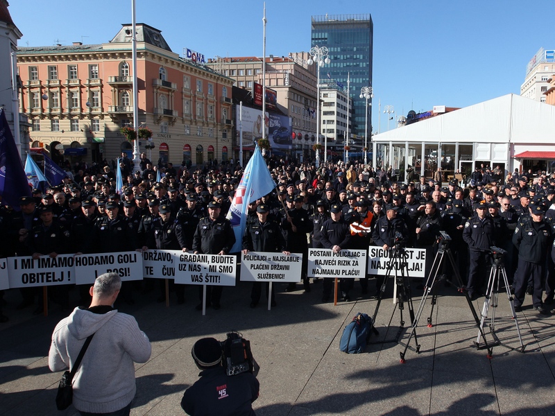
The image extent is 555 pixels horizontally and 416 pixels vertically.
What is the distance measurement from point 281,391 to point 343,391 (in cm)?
69

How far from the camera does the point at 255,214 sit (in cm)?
848

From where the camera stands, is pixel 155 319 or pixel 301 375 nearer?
pixel 301 375

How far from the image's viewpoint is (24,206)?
750cm

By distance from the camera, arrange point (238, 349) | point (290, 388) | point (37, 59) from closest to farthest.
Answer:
point (238, 349) < point (290, 388) < point (37, 59)

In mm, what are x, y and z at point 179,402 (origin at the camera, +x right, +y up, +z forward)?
(-1048, -2078, 4438)

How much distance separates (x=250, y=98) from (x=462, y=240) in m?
65.4

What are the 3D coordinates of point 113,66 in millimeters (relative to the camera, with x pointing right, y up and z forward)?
(-18356, 15872, 46500)

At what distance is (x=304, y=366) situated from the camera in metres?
5.18

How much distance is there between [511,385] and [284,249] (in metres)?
4.46

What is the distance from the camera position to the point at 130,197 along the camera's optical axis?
35.1ft

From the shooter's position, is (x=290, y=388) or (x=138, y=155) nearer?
(x=290, y=388)

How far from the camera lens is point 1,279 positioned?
6543 mm

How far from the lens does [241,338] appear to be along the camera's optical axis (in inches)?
109

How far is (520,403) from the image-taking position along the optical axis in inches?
171

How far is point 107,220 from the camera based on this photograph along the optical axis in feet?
24.8

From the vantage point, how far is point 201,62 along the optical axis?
196 feet

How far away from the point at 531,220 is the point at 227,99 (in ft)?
195

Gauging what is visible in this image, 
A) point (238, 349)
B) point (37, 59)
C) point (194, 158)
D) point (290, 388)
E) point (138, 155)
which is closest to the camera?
point (238, 349)

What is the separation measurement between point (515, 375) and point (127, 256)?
233 inches

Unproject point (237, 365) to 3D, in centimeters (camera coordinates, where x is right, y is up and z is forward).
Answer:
(-25, -99, 261)

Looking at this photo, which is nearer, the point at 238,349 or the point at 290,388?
the point at 238,349

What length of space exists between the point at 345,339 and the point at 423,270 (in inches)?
102
